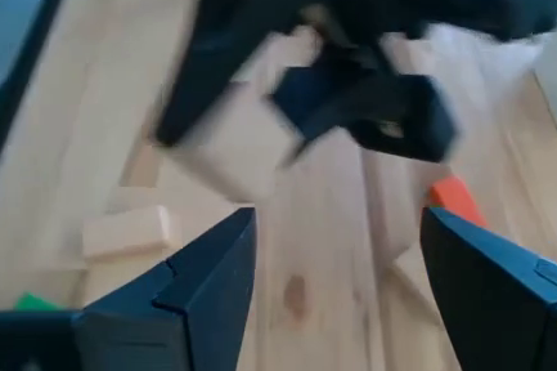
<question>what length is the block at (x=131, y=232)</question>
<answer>approximately 6 cm</answer>
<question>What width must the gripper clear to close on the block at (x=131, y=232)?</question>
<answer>approximately 3 cm</answer>
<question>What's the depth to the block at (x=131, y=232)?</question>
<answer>approximately 32 cm</answer>
